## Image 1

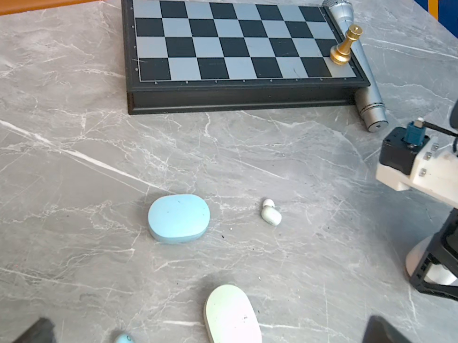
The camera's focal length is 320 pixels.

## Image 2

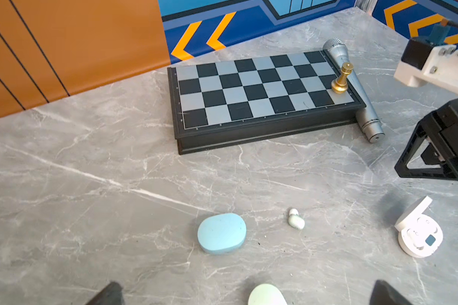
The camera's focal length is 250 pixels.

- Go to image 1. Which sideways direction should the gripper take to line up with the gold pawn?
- right
